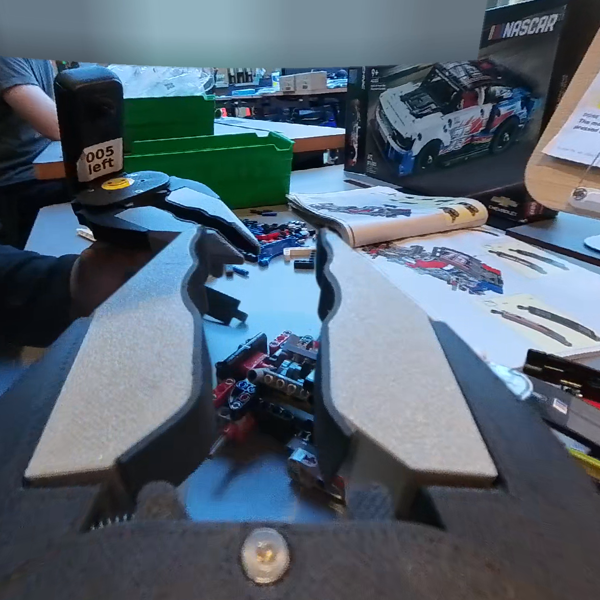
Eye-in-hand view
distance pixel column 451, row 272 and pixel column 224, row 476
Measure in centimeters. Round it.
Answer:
31 centimeters
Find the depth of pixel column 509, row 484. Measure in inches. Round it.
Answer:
3 inches
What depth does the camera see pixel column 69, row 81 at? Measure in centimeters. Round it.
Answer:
25 centimeters
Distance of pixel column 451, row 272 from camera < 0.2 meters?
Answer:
No
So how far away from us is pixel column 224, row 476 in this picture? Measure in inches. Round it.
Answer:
9 inches
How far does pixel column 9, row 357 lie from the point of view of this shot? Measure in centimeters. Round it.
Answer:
32 centimeters
